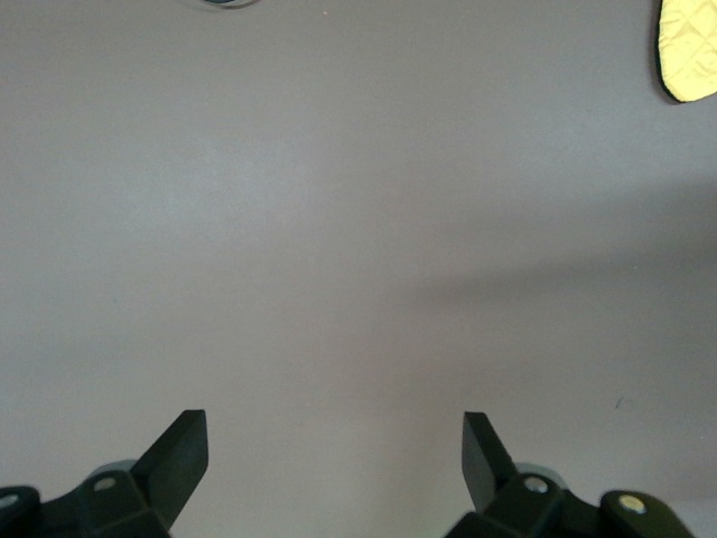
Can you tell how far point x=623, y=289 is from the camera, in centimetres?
The camera is 60.6 cm from point x=623, y=289.
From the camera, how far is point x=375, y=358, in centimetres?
62.6 cm from the camera.
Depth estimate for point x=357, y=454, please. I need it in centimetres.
Roughly 65.2 cm from the viewpoint.
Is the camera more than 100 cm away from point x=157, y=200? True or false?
False
